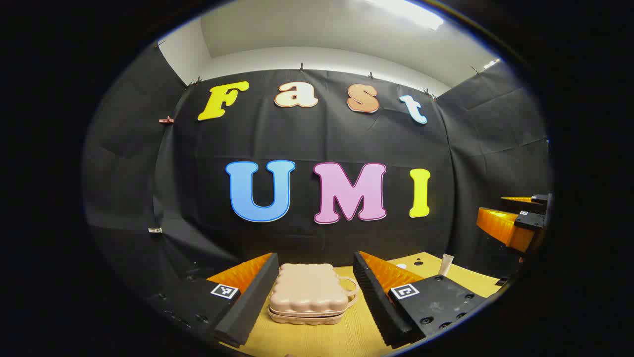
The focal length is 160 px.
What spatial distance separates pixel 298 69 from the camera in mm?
794

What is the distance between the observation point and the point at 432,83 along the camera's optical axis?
1002 mm

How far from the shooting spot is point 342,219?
74.0 centimetres

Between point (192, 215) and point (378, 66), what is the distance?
5.949 feet

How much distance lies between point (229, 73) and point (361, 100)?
94.2 cm

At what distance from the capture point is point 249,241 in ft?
2.34

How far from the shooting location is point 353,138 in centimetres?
76.6

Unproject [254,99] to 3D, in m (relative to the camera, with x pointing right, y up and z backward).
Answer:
(-0.358, 0.507, -0.711)

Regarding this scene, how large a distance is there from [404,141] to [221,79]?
1.26m

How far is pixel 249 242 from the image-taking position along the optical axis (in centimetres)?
71.5

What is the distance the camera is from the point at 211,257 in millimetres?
665

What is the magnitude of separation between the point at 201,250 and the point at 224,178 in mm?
500

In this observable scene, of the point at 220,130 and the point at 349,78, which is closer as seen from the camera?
the point at 220,130

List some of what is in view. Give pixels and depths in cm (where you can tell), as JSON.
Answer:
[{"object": "worktop", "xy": [356, 332]}, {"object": "loop handle", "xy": [350, 286], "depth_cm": 56.9}, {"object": "pale tube", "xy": [445, 265]}, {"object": "suitcase", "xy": [308, 293]}]

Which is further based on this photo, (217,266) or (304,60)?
(304,60)

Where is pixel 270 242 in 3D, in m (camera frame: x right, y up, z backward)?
(-0.248, -0.345, -0.724)

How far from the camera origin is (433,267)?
57.7 cm
